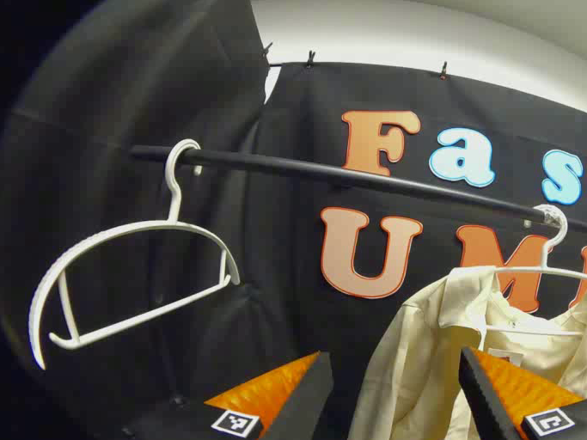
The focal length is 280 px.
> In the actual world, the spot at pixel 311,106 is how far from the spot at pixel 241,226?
0.582 meters
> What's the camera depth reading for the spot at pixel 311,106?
1.013 meters
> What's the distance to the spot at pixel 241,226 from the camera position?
0.895 meters
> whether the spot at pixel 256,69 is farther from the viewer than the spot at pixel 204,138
yes
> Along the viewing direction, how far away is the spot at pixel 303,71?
1.055 meters
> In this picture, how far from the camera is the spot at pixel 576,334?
0.175 meters
